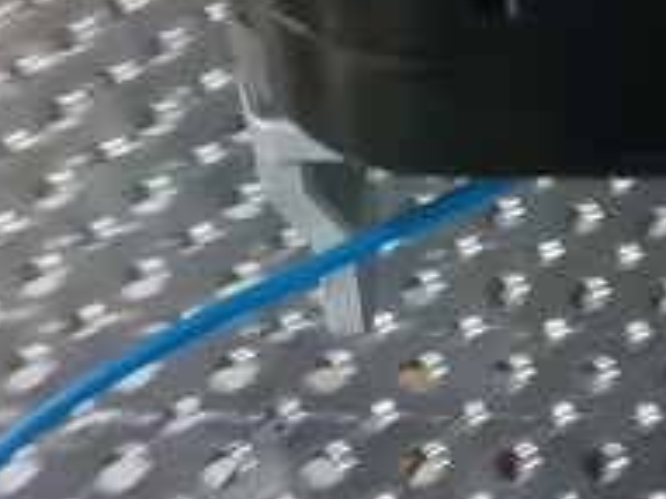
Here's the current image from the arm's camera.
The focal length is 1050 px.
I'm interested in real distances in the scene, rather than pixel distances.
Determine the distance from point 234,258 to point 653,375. 9.8 centimetres.
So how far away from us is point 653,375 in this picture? 23.4 centimetres.
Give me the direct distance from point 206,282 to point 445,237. 5.5 centimetres.
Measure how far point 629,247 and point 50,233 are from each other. 13.1 centimetres.
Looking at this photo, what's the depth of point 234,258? 23.7 centimetres.
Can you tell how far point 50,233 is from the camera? 23.5 centimetres.
